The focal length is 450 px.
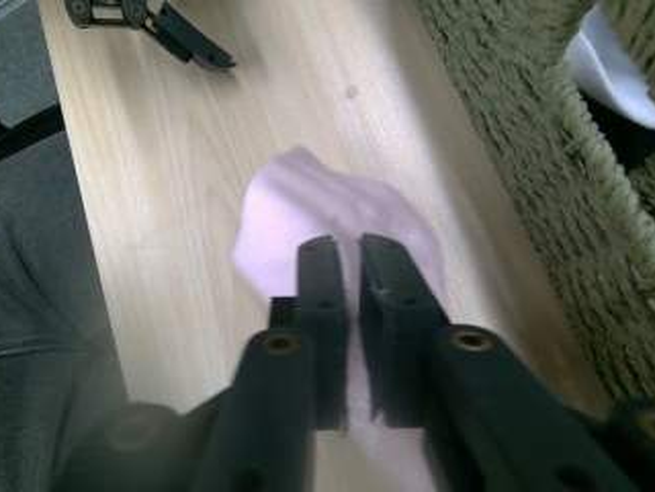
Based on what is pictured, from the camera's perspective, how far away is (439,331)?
0.245 ft

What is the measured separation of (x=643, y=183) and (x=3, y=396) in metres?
0.38

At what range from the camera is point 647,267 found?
4.33 inches

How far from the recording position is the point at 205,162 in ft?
0.72

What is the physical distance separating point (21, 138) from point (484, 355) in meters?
0.55

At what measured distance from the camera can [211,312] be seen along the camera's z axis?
0.20 metres

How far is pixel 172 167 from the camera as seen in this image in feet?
0.73

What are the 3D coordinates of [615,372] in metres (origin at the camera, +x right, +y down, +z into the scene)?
(0.095, 0.042, 0.151)

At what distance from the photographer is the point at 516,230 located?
183 millimetres

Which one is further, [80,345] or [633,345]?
[80,345]

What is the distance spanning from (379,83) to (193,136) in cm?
9.5

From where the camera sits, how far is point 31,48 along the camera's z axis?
114.4cm

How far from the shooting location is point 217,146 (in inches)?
8.62

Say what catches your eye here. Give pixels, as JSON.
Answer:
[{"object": "pink cloth", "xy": [285, 206]}]

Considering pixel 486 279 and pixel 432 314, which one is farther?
pixel 486 279

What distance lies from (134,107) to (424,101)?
0.15 meters

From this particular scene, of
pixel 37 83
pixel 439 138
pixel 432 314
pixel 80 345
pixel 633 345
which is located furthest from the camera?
pixel 37 83

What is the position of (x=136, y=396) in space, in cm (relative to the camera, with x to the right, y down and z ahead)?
(-9.0, 7.1, 20.6)
